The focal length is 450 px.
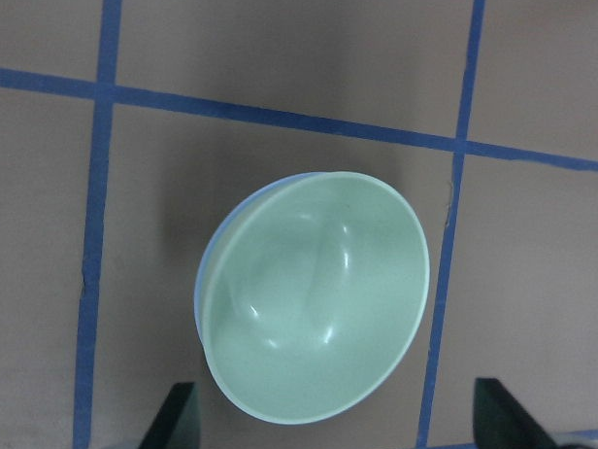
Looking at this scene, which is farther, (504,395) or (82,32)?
(82,32)

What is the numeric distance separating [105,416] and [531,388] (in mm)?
330

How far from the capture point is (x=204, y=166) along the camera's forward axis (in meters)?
0.28

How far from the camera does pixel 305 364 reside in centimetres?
28.5

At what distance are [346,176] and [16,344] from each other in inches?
8.23

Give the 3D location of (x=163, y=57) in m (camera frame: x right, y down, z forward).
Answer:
(-0.079, -0.097, 0.263)

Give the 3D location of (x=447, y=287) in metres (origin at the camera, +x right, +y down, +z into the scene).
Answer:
(0.112, 0.047, 0.340)

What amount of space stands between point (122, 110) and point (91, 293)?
10.8 cm

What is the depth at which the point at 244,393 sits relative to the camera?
243 millimetres

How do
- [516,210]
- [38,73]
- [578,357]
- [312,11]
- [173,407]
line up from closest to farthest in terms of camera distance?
[173,407], [38,73], [312,11], [516,210], [578,357]

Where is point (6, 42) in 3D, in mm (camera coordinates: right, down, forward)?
(-156, -97, 239)

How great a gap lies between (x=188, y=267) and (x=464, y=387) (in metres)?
0.24

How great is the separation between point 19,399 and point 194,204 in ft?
0.50

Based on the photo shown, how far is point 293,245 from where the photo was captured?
28.6cm

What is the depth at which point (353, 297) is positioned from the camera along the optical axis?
0.29m

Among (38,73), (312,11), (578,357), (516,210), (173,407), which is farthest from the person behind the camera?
(578,357)

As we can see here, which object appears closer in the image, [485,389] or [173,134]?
[485,389]

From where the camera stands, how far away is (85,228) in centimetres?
26.0

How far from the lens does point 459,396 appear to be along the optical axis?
1.161 feet

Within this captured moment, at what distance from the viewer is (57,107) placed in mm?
249

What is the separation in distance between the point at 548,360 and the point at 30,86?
42.5 cm

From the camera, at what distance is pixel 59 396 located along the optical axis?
0.870 ft

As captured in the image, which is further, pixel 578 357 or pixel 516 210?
pixel 578 357
